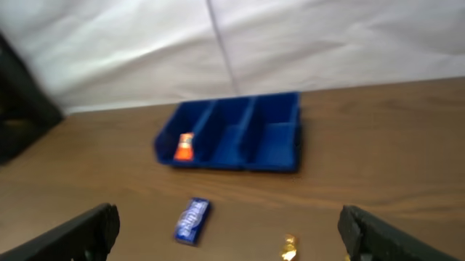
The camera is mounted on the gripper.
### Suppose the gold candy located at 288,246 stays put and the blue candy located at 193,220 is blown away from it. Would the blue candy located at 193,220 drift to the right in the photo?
no

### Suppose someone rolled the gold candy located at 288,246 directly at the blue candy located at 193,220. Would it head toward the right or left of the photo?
left

